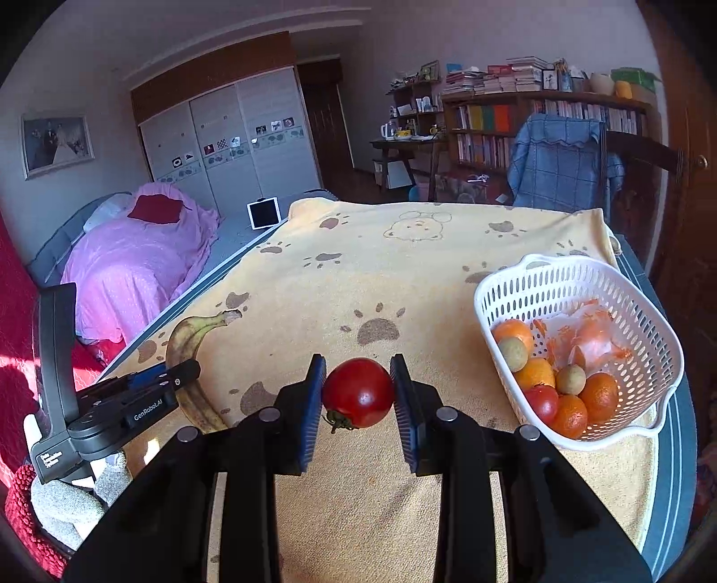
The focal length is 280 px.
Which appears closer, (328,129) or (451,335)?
(451,335)

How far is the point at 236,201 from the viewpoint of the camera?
11.318ft

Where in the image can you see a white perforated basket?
(645, 358)

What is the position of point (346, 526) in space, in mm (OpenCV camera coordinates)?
(-6, 155, 135)

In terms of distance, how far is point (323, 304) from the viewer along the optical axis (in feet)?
1.11

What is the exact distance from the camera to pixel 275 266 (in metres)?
0.45

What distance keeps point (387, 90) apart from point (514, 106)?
226.5cm

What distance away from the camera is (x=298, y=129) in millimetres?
3210

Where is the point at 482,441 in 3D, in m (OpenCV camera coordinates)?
(0.036, 0.041, 0.064)

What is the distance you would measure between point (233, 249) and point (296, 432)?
171.4cm

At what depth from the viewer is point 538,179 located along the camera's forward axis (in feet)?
3.39

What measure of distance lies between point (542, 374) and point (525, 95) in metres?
1.61

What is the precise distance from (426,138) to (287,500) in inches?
91.14

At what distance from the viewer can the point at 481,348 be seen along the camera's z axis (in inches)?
9.23

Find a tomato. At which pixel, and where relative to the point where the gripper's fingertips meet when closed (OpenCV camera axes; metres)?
(357, 393), offset (0.000, 0.002, -0.027)

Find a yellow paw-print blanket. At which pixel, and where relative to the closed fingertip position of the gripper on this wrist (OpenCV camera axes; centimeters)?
[358,278], offset (0.3, -5.6, 22.8)

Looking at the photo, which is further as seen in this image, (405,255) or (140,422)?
(405,255)

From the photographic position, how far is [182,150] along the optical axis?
112.03 inches

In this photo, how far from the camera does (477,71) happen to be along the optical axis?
1.22m

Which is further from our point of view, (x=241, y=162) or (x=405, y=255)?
(x=241, y=162)
